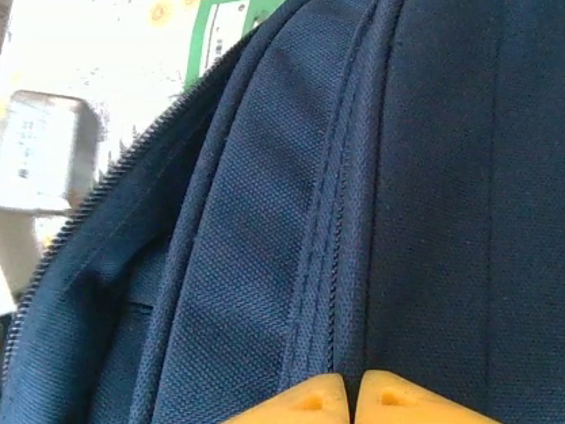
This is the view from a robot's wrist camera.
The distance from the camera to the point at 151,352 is five inches.
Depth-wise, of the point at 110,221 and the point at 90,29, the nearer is the point at 110,221.
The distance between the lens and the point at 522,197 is five inches.
